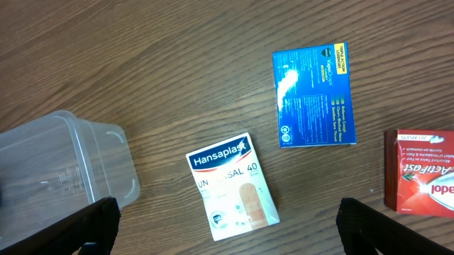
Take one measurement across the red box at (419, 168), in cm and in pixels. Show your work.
True size ≈ 8.5 cm
Edges: (419, 130), (419, 214)
Apparent size = 214 - 130 = 84 px
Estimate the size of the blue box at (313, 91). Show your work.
True size ≈ 11.1 cm
Edges: (309, 47), (318, 145)
Apparent size = sqrt((318 - 309)^2 + (145 - 47)^2) = 98 px
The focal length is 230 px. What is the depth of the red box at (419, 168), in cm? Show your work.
Depth = focal length * true size / apparent size = 230 * 8.5 / 84 = 23.3 cm
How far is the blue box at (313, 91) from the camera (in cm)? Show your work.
Depth = focal length * true size / apparent size = 230 * 11.1 / 98 = 26.1 cm
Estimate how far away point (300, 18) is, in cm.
29.1
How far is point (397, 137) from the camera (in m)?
0.24
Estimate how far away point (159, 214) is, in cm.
32.0
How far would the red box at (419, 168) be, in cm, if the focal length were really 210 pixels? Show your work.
Depth = focal length * true size / apparent size = 210 * 8.5 / 84 = 21.2 cm
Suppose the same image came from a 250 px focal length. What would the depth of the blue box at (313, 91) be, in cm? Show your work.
Depth = focal length * true size / apparent size = 250 * 11.1 / 98 = 28.3 cm
